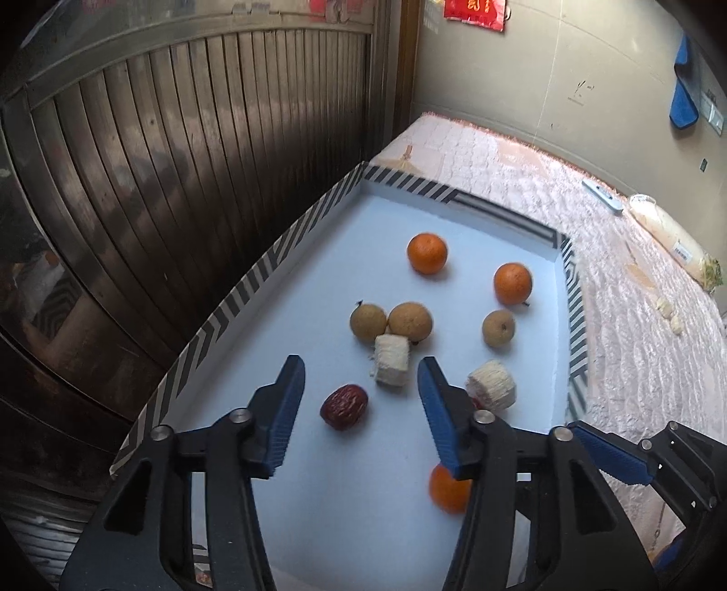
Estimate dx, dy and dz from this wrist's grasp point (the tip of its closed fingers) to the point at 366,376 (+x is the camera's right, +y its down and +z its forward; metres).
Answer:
(0.005, 0.013, 0.035)

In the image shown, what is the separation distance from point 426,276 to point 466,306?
0.039 m

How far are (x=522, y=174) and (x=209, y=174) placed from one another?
442 millimetres

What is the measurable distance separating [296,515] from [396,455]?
66 millimetres

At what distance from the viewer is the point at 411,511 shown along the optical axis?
0.116 meters

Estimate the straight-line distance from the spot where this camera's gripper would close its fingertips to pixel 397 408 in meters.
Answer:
0.044

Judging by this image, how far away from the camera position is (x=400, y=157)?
35.7 centimetres

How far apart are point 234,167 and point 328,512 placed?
32.7 cm

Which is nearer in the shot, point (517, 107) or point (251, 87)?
point (251, 87)

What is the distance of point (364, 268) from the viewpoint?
0.218 meters

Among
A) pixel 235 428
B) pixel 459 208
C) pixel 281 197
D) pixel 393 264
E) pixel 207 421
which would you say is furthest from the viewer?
pixel 281 197

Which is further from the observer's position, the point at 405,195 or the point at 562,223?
the point at 562,223

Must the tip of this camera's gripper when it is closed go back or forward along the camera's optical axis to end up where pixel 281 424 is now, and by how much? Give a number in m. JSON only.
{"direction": "back", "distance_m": 0.048}

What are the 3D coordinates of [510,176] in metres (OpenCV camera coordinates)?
(0.229, -0.185, 0.354)

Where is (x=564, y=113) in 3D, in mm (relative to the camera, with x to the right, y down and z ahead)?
(561, -504, 483)

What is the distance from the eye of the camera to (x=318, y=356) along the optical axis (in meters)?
0.172

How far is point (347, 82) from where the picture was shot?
1.359 ft

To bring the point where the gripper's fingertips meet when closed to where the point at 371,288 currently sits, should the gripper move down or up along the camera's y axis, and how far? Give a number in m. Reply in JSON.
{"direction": "up", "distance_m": 0.041}

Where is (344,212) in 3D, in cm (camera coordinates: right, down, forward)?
(-1.5, -8.0, 25.6)

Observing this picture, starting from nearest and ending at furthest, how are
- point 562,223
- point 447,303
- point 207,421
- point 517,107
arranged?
point 207,421 → point 447,303 → point 562,223 → point 517,107

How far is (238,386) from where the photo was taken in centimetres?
15.6

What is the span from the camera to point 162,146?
0.170 metres

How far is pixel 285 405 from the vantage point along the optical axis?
89 mm

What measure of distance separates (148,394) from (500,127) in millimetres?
938

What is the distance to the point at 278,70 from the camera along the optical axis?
0.830 ft

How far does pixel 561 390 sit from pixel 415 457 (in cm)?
11.0

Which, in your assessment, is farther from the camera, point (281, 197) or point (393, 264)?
point (281, 197)
